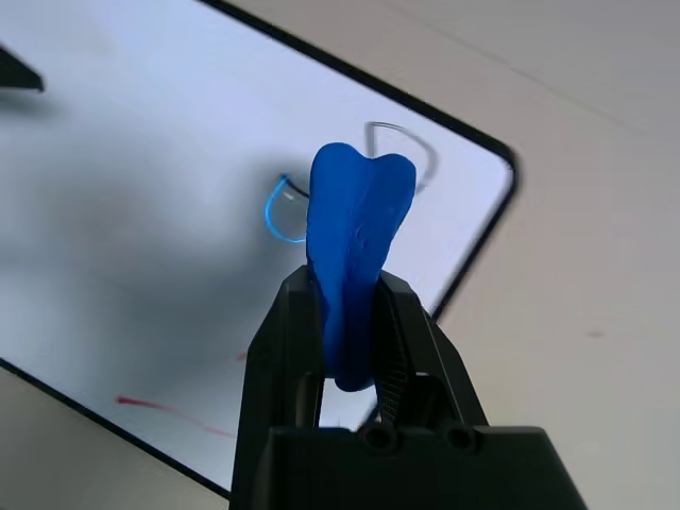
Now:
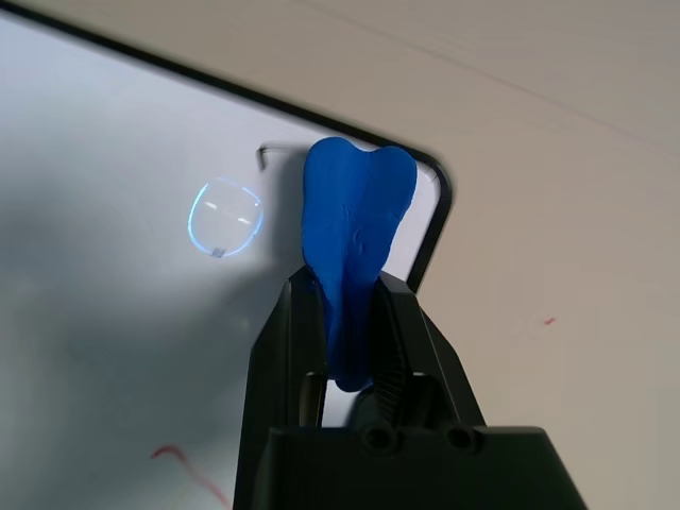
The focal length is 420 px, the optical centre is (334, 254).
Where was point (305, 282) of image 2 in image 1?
on the gripper
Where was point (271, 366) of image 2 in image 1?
on the gripper
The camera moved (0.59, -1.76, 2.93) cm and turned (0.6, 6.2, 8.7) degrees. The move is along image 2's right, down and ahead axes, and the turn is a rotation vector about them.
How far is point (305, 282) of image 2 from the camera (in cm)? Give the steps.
Match in image 1: it moves with the camera, so can't triangulate
Depth: about 11.2 cm
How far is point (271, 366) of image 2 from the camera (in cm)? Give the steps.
Match in image 1: it moves with the camera, so can't triangulate
Depth: about 8.8 cm
